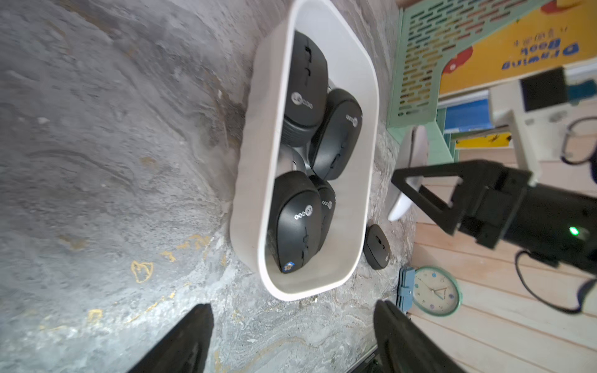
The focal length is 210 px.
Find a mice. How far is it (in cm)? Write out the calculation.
Location: (295, 211)
Edges: (293, 271), (296, 170)
Span in the image = sqrt((296 - 293)^2 + (271 - 170)^2) = 101 px
Physical span ≈ 9.4 cm
Distance = focal length * physical span / span in the image = 210 * 9.4 / 101 = 19.5 cm
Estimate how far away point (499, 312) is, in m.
0.543
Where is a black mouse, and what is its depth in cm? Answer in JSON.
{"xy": [334, 139], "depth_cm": 22.2}
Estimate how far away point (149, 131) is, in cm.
15.0
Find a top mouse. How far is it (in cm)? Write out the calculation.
Location: (307, 76)
Edges: (300, 146), (313, 41)
Span in the image = sqrt((313 - 300)^2 + (146 - 41)^2) = 106 px
Physical span ≈ 9.2 cm
Distance = focal length * physical span / span in the image = 210 * 9.2 / 106 = 18.2 cm
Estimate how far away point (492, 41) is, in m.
0.337
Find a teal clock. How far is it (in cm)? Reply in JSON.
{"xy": [438, 296], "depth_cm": 56.9}
